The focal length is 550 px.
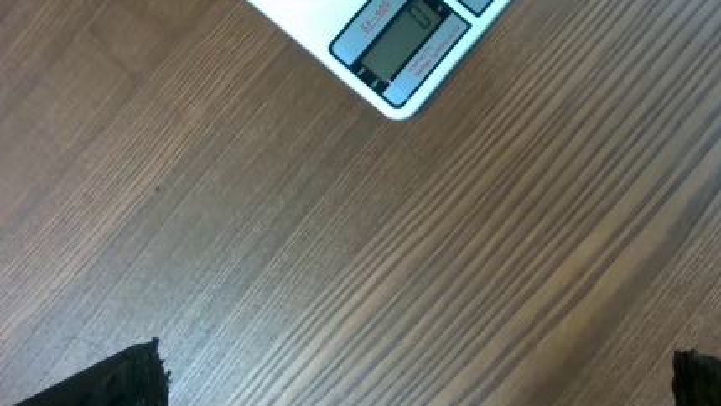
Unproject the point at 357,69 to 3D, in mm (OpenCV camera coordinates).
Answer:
(-1, -78, 317)

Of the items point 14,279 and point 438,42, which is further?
point 14,279

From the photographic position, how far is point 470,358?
326 mm

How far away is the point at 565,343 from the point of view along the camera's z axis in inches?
12.56

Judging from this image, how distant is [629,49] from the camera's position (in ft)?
1.041

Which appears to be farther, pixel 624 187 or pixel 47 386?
pixel 47 386

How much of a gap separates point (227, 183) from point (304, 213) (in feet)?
0.168

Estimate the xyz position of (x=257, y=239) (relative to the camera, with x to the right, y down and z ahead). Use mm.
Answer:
(-61, 22, 343)

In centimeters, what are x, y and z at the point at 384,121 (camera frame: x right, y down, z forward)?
(1.6, -5.0, 33.5)

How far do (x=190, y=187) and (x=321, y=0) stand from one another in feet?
0.453

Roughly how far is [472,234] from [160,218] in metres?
0.191

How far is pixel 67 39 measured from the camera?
362mm

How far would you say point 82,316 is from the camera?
35.5cm

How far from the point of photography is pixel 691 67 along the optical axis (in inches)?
12.29

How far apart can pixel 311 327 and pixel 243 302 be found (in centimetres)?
4.3

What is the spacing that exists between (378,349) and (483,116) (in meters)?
0.156

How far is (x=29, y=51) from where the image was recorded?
365mm

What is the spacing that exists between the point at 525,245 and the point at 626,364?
9.4 centimetres

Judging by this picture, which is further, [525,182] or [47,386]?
[47,386]

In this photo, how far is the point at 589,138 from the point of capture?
31.9 centimetres

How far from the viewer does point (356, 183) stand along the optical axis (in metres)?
0.336
